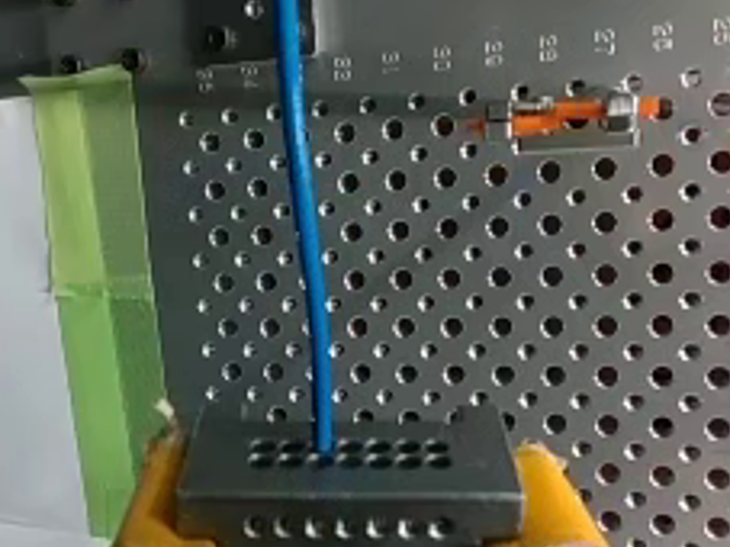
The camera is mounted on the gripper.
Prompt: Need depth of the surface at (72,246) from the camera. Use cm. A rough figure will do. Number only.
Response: 44

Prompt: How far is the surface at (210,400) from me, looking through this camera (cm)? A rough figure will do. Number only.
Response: 43

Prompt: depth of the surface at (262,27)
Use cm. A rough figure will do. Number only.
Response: 39

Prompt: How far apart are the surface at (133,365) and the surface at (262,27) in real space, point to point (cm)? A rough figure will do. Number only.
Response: 16

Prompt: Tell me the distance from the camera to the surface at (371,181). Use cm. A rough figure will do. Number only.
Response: 39

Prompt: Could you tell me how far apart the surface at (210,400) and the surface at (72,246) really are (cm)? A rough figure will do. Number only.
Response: 9

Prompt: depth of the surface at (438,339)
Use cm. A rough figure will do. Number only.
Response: 40

